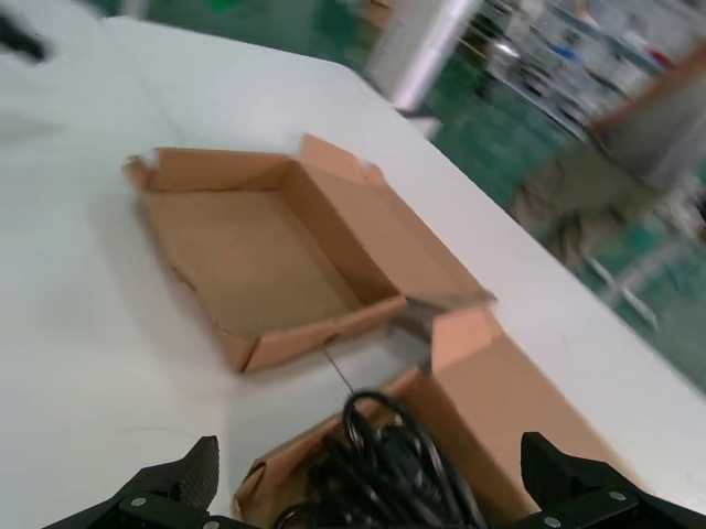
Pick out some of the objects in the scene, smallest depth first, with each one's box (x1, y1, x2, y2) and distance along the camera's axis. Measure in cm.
1. black cable: [274, 390, 488, 529]; 27.5 cm
2. brown cardboard box: [233, 307, 625, 529]; 41.1 cm
3. brown cardboard box: [126, 136, 490, 371]; 48.2 cm
4. white pillar: [365, 0, 483, 111]; 201.6 cm

